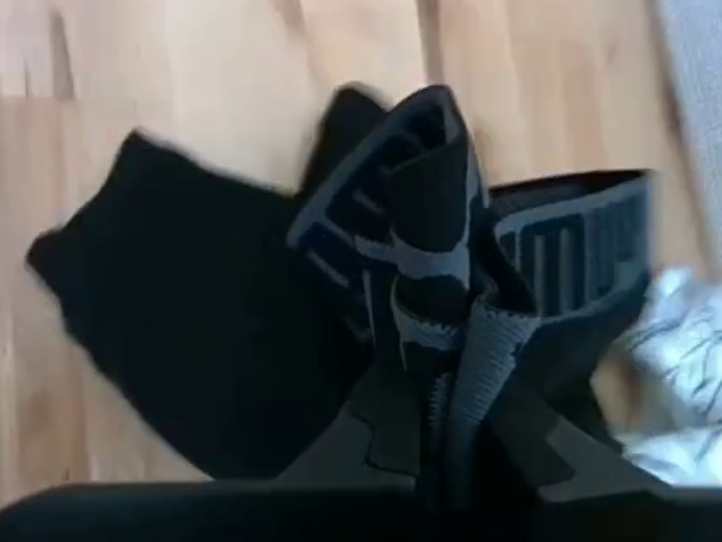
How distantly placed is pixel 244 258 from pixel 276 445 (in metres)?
0.054

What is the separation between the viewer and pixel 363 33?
199 millimetres

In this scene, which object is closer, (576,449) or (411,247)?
(576,449)

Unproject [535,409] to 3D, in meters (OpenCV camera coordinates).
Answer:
(0.024, 0.019, 0.075)

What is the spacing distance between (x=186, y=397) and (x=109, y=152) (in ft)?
0.237

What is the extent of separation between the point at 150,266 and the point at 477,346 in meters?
0.109

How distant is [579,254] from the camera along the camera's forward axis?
0.434 ft

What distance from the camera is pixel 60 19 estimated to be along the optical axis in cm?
15.8

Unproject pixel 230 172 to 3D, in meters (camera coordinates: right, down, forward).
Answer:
(-0.040, -0.030, 0.170)

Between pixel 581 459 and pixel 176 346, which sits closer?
pixel 581 459

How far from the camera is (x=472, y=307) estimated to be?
8.2 cm

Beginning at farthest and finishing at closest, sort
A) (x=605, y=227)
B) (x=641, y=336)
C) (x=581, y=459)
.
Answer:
(x=641, y=336) → (x=605, y=227) → (x=581, y=459)

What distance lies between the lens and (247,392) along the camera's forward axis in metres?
0.156

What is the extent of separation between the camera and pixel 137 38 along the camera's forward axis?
165 mm

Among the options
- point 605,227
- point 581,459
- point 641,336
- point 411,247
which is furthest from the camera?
point 641,336

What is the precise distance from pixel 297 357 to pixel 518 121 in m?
0.134

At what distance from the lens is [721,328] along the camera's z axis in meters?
0.222

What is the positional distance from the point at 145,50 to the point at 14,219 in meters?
0.062

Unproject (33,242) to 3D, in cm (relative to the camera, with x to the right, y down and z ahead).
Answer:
(-8.6, -0.7, 14.6)

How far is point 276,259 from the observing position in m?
0.165

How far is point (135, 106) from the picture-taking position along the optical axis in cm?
16.2

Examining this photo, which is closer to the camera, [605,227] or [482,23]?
[605,227]

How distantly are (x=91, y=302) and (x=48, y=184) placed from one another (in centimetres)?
3.4
